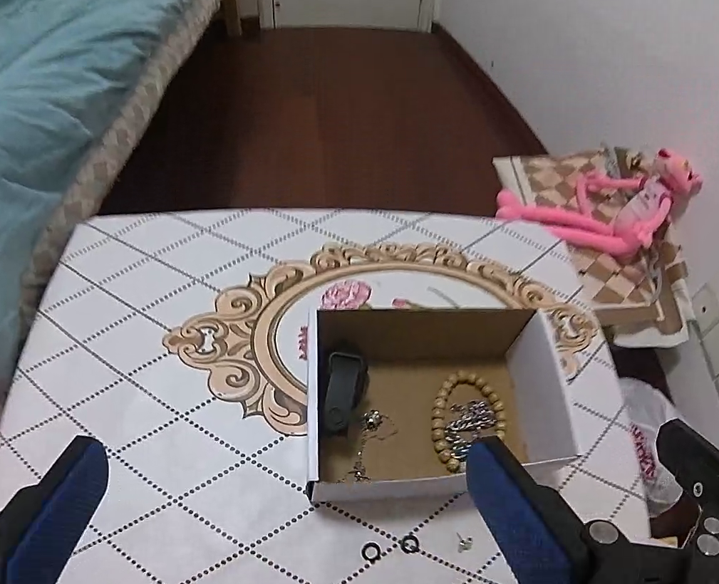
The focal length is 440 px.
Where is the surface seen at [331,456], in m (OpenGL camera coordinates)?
(-0.018, -0.120, -0.304)

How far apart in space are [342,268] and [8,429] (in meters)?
0.344

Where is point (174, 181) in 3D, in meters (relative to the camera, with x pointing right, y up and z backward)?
(-0.526, 0.327, -1.160)

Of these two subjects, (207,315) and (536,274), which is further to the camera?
(536,274)

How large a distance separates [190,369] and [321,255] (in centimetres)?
16.8

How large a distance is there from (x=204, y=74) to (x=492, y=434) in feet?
6.020

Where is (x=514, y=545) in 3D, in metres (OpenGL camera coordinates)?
(0.038, -0.056, -0.083)

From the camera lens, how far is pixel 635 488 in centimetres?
30.6

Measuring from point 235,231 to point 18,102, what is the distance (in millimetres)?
310

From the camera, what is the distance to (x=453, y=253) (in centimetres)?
44.7

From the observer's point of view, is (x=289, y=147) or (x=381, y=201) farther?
(x=289, y=147)

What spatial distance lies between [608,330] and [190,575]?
77.4 cm

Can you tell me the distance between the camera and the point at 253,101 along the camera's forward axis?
148.7 cm

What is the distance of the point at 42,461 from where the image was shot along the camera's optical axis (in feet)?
0.856

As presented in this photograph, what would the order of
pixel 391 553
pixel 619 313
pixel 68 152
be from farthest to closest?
1. pixel 619 313
2. pixel 68 152
3. pixel 391 553

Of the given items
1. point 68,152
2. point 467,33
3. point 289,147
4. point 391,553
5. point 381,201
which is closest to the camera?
point 391,553

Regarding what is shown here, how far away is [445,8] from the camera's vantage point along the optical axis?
1943 millimetres

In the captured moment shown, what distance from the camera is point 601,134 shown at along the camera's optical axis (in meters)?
1.022

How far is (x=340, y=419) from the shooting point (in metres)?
0.276

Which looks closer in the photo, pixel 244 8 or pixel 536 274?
pixel 536 274

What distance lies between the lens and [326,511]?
0.280 metres

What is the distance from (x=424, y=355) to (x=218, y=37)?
2.243m

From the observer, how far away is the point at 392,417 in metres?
0.328
